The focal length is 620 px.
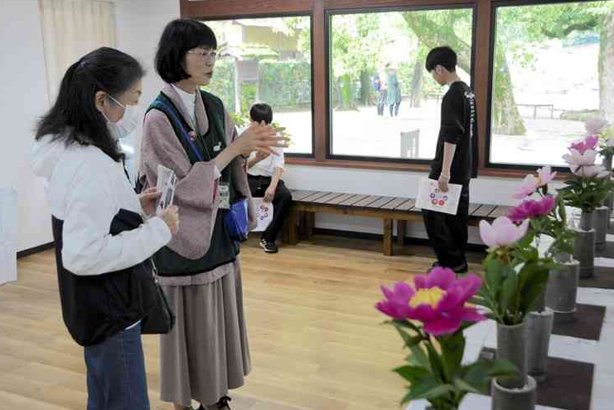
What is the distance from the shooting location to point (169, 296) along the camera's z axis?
7.14ft

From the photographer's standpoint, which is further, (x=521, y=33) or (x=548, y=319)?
(x=521, y=33)

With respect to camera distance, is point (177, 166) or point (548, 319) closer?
point (548, 319)

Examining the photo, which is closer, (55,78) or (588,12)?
(588,12)

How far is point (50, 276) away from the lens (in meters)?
4.44

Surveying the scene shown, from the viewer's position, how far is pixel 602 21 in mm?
4201

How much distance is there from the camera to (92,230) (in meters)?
1.48

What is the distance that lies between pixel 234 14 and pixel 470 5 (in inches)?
79.8

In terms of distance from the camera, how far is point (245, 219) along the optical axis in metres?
2.28

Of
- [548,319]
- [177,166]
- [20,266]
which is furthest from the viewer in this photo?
[20,266]

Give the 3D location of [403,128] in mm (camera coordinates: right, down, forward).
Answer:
(779, -621, 5006)

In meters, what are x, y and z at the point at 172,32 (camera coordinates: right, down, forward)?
(-0.44, -0.57, 2.04)

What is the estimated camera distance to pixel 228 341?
2.32 m

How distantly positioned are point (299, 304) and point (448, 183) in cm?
123

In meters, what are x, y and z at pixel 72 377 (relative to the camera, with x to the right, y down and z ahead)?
(-1.11, 0.82, 2.93)

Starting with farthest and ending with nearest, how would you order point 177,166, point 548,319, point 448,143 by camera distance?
point 448,143
point 177,166
point 548,319

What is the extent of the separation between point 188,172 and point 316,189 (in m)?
3.29

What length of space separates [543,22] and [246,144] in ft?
10.4

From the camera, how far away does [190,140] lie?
210cm

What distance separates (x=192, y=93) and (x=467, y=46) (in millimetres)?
3036

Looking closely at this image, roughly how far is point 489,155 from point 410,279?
3.94ft

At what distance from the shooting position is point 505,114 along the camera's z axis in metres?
4.60

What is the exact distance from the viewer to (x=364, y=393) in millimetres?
2705
